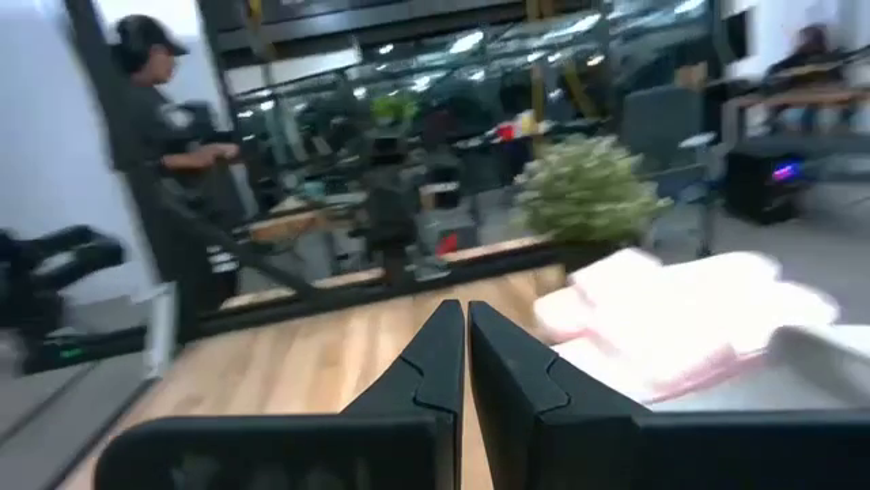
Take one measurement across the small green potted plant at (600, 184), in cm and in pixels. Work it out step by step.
True size: about 16.2 cm
Edges: (546, 234), (633, 155)
Apparent size = sqrt((633 - 546)^2 + (234 - 155)^2) = 118 px
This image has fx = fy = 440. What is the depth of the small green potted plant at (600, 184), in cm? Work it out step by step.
Distance = focal length * true size / apparent size = 440 * 16.2 / 118 = 60.4 cm
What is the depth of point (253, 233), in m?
1.874
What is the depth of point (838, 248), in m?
2.893
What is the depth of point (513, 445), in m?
0.068
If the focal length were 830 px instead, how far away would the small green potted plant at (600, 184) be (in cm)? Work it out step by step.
Distance = focal length * true size / apparent size = 830 * 16.2 / 118 = 113.9 cm
